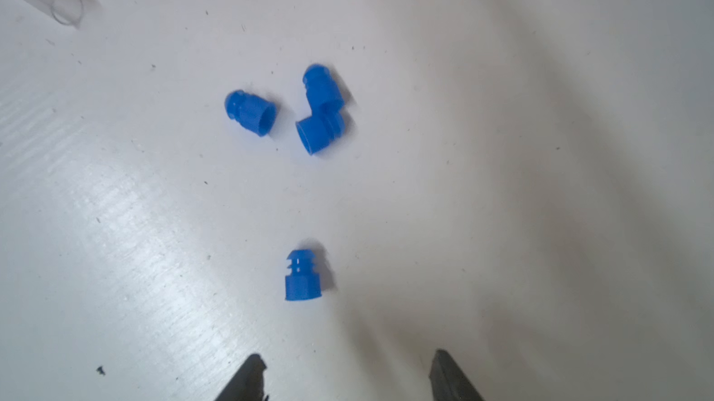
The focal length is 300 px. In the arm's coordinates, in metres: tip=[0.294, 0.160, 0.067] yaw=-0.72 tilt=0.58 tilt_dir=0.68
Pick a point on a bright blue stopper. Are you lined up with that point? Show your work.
Bright blue stopper: pixel (301, 282)
Going straight down, the gripper lands at: (329, 319)
Error right in the image ~ -0.014 m
Error up in the image ~ 0.019 m
Image right, in the arm's axes = (cos(yaw), sin(yaw)) = (cos(-0.72), sin(-0.72)) = (0.752, -0.659)
Image up, in the arm's axes = (-sin(yaw), cos(yaw)) = (0.659, 0.752)
Move = error right * image right + error up * image up = -0.014 * (0.752, -0.659) + 0.019 * (0.659, 0.752) = (0.002, 0.024) m
Goal = tip + move = (0.294, 0.160) + (0.002, 0.024) = (0.296, 0.184) m
Distance to move = sqrt(0.002**2 + 0.024**2) = 0.024 m
Lined up (within 0.02 m)? 0.024 >= 0.02, so no
